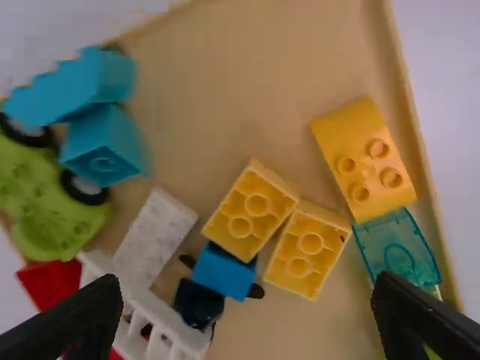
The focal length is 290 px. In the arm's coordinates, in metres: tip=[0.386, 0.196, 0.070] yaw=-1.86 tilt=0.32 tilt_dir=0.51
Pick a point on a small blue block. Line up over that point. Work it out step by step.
Small blue block: pixel (226, 271)
Going straight down, the gripper lands at: (276, 217)
Gap right in the image ≈ -0.025 m
Gap up in the image ≈ -0.030 m
Image right, in the arm's axes = (cos(yaw), sin(yaw)) = (cos(-1.86), sin(-1.86)) = (-0.285, -0.958)
Image up, in the arm's axes = (-sin(yaw), cos(yaw)) = (0.958, -0.285)
Move = gap right × image right + gap up × image up = -0.025 × (-0.285, -0.958) + (-0.030) × (0.958, -0.285) = (-0.022, 0.033) m
New position = tip + move = (0.386, 0.196) + (-0.022, 0.033) = (0.364, 0.229) m
Length of the move = √((-0.022)² + 0.033²) = 0.040 m
Lined up before the move (within 0.02 m)? 0.040 ≥ 0.02, so no
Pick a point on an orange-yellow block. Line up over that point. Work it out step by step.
Orange-yellow block: pixel (364, 158)
Going straight down, the gripper lands at: (276, 217)
Gap right in the image ≈ 0.043 m
Gap up in the image ≈ 0.032 m
Image right, in the arm's axes = (cos(yaw), sin(yaw)) = (cos(-1.86), sin(-1.86)) = (-0.285, -0.958)
Image up, in the arm's axes = (-sin(yaw), cos(yaw)) = (0.958, -0.285)
Move = gap right × image right + gap up × image up = 0.043 × (-0.285, -0.958) + 0.032 × (0.958, -0.285) = (0.018, -0.050) m
New position = tip + move = (0.386, 0.196) + (0.018, -0.050) = (0.404, 0.146) m
Length of the move = √(0.018² + (-0.050)²) = 0.053 m
Lined up before the move (within 0.02 m)? 0.053 ≥ 0.02, so no
